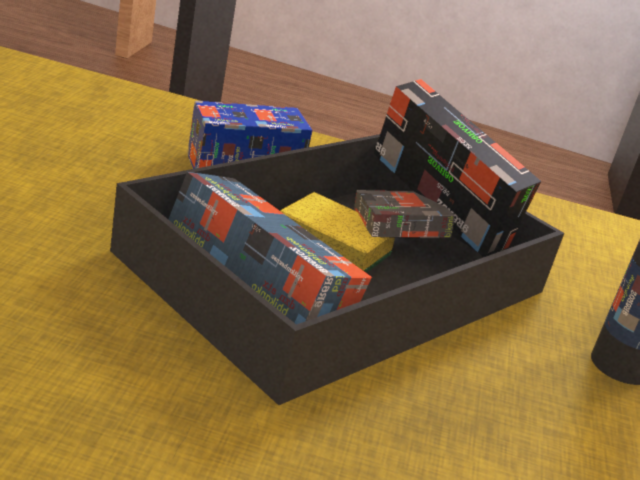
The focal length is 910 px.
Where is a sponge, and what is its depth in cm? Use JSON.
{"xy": [340, 230], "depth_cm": 94.4}
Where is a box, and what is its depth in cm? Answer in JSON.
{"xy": [266, 248], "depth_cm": 79.3}
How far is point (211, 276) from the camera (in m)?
0.768
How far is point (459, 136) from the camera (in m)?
0.937
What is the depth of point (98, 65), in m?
3.361
